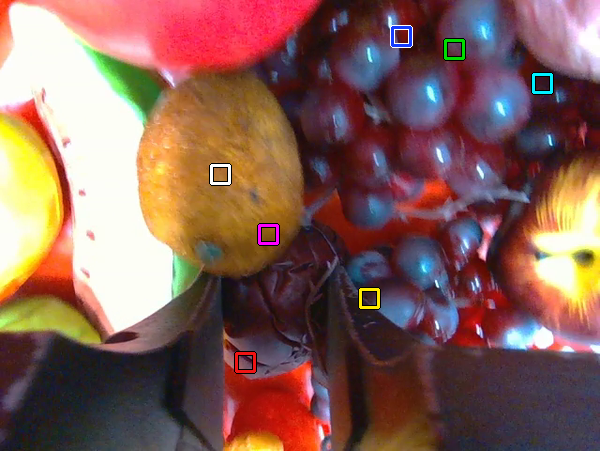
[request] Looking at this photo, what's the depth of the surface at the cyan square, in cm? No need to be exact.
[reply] 15 cm
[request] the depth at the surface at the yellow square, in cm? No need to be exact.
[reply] 14 cm
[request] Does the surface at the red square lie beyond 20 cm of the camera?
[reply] no
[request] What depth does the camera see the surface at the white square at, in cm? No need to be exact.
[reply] 10 cm
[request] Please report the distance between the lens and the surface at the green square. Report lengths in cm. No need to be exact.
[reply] 10 cm
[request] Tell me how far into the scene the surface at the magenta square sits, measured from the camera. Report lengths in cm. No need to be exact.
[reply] 11 cm
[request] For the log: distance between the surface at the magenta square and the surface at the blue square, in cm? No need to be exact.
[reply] 7 cm
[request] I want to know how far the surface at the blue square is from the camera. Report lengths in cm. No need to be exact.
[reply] 11 cm
